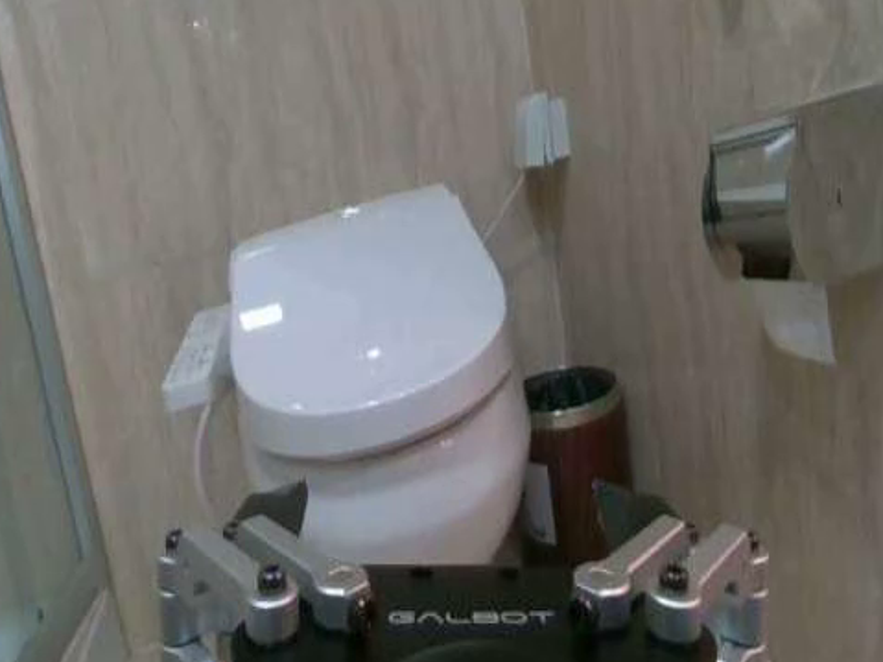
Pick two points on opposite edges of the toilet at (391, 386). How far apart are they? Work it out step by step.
Physical size ≈ 31.6 cm
Endpoints: (240, 415), (514, 364)
Apparent size = sqrt((514 - 240)^2 + (415 - 364)^2) = 279 px
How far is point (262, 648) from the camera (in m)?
0.122
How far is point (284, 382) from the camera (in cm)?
65.6
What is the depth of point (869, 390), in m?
0.618
